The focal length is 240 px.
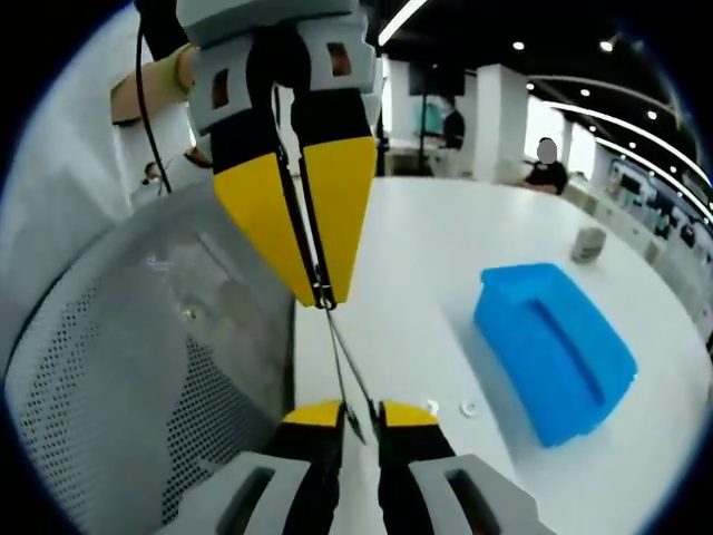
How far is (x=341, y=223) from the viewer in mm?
62

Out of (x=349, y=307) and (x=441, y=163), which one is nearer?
(x=349, y=307)

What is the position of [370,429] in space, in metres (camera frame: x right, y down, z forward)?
(0.007, 0.100, 0.142)

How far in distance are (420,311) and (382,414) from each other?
0.518ft

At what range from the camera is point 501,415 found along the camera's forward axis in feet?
0.455

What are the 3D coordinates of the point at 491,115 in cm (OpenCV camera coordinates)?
(207.0, -266.8, 255.7)

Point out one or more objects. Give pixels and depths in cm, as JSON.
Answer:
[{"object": "blue container", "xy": [557, 346], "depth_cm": 17.8}]

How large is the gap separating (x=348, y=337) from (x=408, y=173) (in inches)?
100.48

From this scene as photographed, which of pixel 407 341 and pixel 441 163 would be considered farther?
pixel 441 163

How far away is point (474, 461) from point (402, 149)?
7.017ft

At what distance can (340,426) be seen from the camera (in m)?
0.076

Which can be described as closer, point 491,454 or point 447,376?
point 491,454

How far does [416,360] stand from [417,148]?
6.723 feet

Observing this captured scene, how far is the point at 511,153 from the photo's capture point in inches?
111.17

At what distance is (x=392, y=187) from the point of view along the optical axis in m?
0.594

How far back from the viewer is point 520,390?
14.6cm

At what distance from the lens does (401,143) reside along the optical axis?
2080mm

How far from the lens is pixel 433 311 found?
0.232m
